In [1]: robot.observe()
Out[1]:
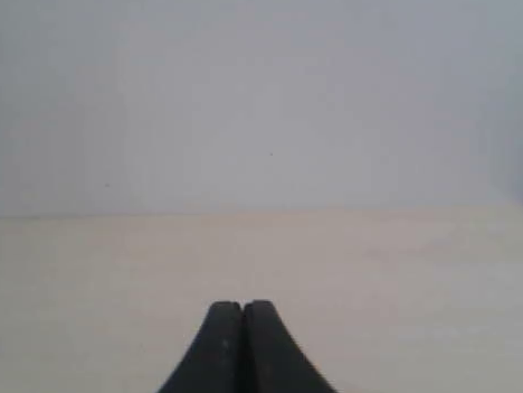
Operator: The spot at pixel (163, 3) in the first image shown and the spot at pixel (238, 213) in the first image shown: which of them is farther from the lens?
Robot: spot at pixel (238, 213) in the first image shown
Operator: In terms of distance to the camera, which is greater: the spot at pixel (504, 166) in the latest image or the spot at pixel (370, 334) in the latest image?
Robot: spot at pixel (504, 166) in the latest image
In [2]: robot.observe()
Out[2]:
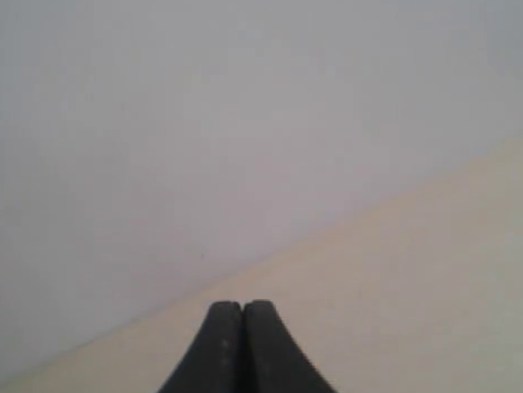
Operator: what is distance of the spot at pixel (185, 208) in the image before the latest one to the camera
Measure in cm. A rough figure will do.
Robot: 68
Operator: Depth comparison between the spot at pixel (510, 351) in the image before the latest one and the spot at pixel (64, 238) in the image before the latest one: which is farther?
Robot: spot at pixel (64, 238) in the image before the latest one
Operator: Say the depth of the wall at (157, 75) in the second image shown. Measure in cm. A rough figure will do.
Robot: 57
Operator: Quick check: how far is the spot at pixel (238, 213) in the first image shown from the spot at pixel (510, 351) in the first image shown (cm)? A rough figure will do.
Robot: 34
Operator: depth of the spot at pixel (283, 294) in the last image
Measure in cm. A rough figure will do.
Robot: 59
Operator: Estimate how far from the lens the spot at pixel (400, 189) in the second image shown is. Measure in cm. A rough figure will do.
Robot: 66
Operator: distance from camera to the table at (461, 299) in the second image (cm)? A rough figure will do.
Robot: 48
